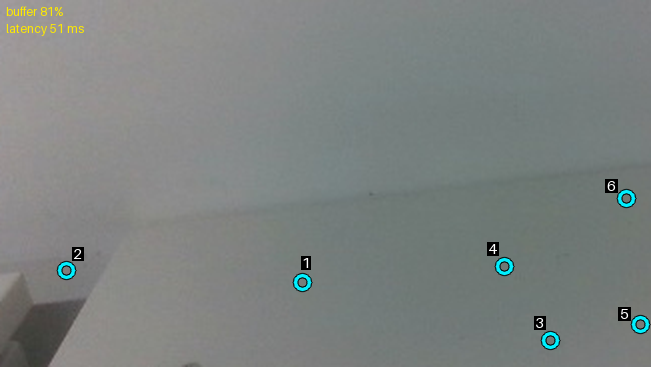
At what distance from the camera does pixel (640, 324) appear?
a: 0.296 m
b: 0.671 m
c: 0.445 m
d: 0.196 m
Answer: c
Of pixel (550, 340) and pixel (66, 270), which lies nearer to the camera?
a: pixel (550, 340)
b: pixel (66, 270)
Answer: a
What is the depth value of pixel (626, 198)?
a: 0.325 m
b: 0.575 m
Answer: b
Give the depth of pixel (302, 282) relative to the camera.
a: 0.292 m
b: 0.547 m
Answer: b
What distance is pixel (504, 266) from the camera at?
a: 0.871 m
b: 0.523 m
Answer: b
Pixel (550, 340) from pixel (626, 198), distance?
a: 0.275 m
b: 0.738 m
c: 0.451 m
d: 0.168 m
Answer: d
